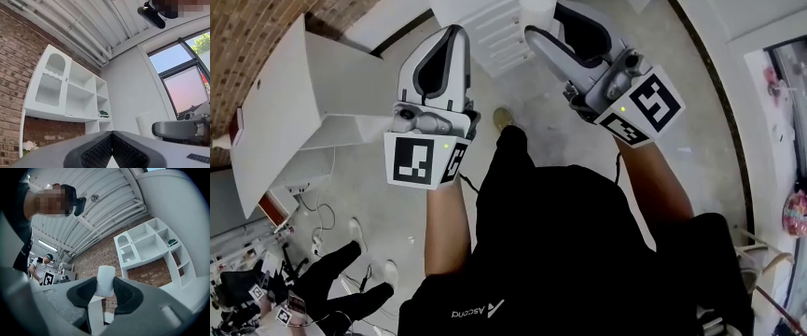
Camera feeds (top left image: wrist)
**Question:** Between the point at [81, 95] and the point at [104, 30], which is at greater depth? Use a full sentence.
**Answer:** Of the pair the point at [81, 95] and the point at [104, 30], the one farther out is the point at [104, 30].

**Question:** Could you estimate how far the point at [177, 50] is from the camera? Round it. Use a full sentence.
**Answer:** The z-distance from the camera to the point at [177, 50] is 5 feet.

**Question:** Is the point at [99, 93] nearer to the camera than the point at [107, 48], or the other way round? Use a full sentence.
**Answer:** Comparing the point at [107, 48] and the point at [99, 93], the smaller distance from the camera belongs to the point at [99, 93].

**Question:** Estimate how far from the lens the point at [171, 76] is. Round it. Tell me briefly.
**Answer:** The depth of the point at [171, 76] is 5 feet.

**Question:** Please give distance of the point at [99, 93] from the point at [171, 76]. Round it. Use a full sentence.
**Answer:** distance from the point at [99, 93] to the point at [171, 76] is roughly 5 feet

